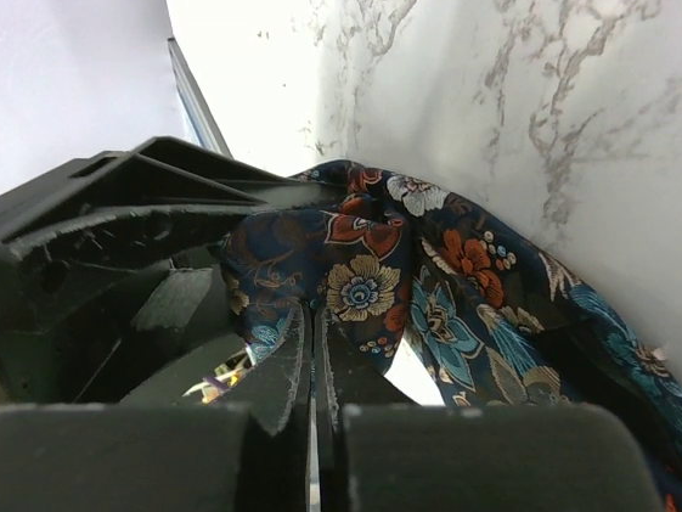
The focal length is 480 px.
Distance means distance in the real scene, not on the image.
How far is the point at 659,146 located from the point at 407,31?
2.96 inches

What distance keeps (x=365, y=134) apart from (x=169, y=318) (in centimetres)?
9.9

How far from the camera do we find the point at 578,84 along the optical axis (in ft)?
0.288

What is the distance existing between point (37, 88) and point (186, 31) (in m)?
0.263

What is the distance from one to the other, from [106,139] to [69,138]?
0.048m

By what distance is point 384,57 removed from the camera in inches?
5.71

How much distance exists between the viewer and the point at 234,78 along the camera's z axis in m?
0.336

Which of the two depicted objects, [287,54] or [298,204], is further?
[287,54]

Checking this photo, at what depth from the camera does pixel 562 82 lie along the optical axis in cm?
9.1

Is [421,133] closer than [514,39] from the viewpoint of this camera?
No

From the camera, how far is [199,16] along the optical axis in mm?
381

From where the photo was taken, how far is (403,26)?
13.1 centimetres

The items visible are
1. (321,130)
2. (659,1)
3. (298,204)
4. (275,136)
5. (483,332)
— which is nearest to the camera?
(659,1)

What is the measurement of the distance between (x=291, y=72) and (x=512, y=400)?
175 mm

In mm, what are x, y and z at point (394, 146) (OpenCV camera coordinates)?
(18, -36, 157)

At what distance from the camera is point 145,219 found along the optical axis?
13.2 cm

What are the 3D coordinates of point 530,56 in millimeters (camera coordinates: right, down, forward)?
(38, -40, 95)

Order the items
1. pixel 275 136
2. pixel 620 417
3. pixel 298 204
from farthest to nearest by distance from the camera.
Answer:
pixel 275 136 > pixel 298 204 > pixel 620 417

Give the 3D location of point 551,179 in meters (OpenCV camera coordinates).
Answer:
(0.044, -0.016, 0.101)

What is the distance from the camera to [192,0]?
0.385 meters

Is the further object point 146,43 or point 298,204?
point 146,43

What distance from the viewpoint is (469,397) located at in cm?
14.4

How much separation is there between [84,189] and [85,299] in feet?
0.112
